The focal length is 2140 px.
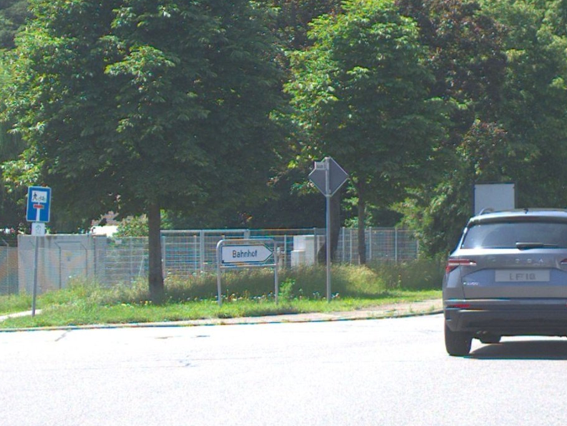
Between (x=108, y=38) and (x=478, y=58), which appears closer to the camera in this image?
(x=108, y=38)

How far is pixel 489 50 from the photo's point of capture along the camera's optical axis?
5686cm

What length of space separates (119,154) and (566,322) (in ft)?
79.9

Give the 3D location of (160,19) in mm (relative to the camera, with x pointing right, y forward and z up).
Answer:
(-2616, 45446, 4075)

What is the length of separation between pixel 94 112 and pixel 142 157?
54.9 inches

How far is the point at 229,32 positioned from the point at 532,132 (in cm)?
2578

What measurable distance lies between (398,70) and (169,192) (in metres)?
8.09

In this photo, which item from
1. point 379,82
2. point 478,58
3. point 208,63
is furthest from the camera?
point 478,58

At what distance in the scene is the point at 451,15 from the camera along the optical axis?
5392 cm

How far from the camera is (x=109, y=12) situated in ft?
153

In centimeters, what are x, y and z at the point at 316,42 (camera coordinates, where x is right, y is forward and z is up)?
(90, 5747, 452)

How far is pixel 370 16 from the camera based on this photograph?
50583mm

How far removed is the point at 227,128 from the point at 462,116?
723 centimetres

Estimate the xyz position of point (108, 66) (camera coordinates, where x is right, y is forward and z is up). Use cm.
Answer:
(-372, 4566, 310)

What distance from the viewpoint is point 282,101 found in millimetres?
47317

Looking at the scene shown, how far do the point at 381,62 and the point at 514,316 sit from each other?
1157 inches

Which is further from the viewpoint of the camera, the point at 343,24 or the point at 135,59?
the point at 343,24

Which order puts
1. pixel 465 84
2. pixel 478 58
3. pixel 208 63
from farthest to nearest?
pixel 478 58, pixel 465 84, pixel 208 63

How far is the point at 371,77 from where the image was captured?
50.0 metres

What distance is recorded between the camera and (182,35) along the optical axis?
149ft

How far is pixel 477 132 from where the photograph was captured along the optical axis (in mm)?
59908

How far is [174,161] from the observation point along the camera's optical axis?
4577 centimetres

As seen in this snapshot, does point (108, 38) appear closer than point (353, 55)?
Yes
